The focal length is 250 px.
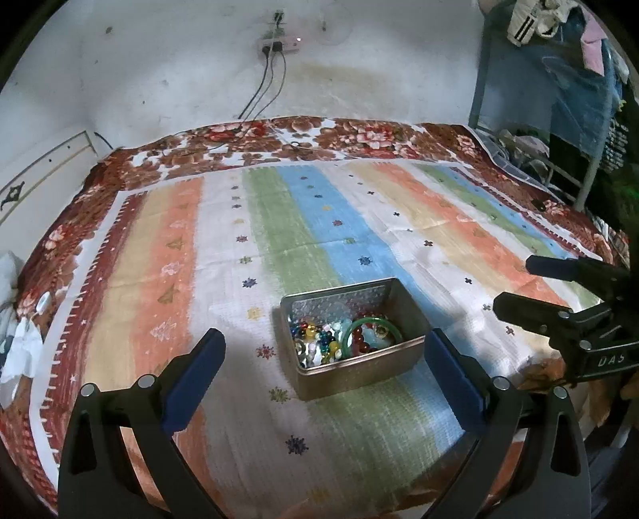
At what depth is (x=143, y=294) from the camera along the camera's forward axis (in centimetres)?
31.3

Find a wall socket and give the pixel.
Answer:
[279,46]

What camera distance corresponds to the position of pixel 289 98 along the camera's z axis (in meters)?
0.944

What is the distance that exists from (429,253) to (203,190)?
0.576 m

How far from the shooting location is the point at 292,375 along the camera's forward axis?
25.1 centimetres

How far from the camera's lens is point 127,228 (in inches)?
17.51

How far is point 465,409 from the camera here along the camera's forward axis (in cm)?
6.4

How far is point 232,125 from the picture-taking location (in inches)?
36.35

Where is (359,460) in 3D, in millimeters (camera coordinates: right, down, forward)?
(34, 188, 177)

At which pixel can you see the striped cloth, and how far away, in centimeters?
(359, 223), 50.0 centimeters

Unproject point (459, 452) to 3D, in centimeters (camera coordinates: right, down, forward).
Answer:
(14.4, 20.1, 17.3)

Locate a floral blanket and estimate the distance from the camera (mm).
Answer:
[303, 136], 931 mm

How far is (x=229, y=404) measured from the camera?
212mm

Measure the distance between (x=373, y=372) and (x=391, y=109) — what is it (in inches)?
51.31

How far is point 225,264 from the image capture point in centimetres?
38.5

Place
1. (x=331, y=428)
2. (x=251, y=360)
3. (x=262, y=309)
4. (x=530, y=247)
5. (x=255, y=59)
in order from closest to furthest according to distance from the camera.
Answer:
(x=331, y=428)
(x=251, y=360)
(x=262, y=309)
(x=530, y=247)
(x=255, y=59)

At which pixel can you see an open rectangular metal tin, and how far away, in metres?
[359,375], 0.222 metres

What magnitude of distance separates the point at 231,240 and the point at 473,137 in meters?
1.380

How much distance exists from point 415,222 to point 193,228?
0.479 meters

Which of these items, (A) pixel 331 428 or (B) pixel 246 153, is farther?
(B) pixel 246 153

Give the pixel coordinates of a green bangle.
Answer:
(378, 320)

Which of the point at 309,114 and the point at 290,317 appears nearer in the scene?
the point at 290,317
